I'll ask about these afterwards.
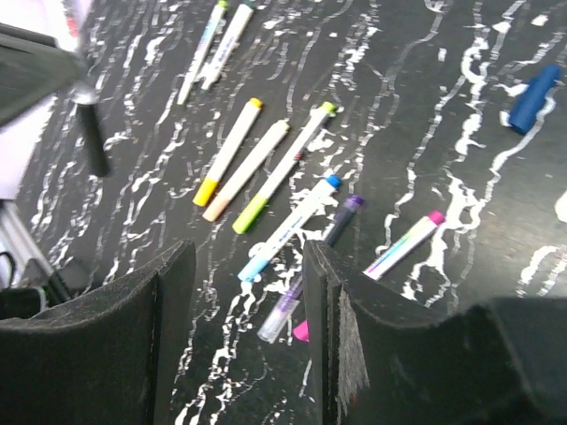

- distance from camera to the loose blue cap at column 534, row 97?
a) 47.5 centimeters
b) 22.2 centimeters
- b) 22.2 centimeters
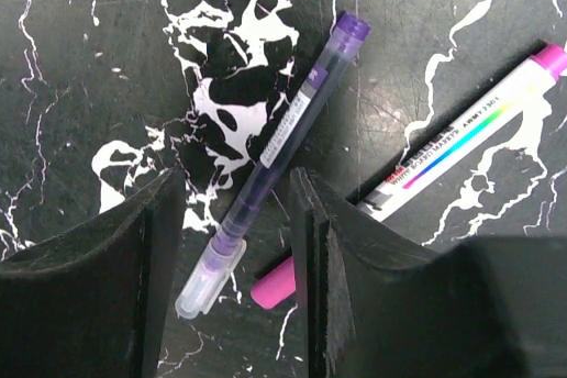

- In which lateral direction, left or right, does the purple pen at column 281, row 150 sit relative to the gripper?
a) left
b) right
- b) right
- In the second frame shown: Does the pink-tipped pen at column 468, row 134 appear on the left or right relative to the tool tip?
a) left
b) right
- b) right
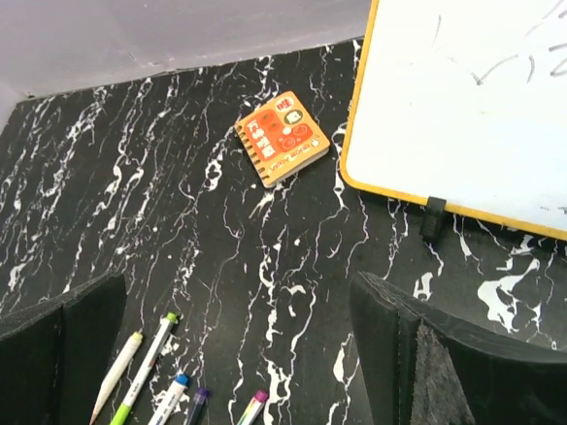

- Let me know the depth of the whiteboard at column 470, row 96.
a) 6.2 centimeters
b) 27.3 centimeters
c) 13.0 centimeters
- b) 27.3 centimeters
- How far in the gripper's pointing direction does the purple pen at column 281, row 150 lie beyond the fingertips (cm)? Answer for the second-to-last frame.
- 0.6 centimeters
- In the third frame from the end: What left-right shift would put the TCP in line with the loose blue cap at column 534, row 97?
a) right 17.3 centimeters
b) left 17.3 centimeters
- a) right 17.3 centimeters
